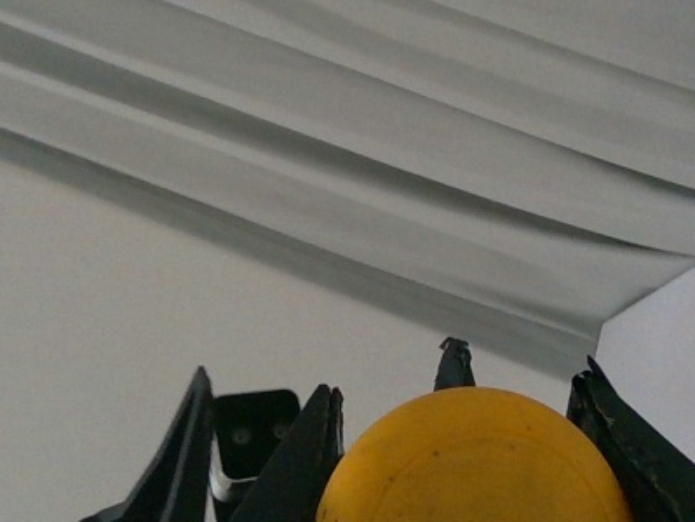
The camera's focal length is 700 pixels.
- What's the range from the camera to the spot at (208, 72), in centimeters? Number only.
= 63.1
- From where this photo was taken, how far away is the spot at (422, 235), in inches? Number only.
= 33.1
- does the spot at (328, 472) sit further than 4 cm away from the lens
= yes
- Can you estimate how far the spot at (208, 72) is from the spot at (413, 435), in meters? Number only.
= 0.604
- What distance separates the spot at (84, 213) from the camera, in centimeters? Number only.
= 96.5
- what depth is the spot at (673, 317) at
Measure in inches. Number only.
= 28.9
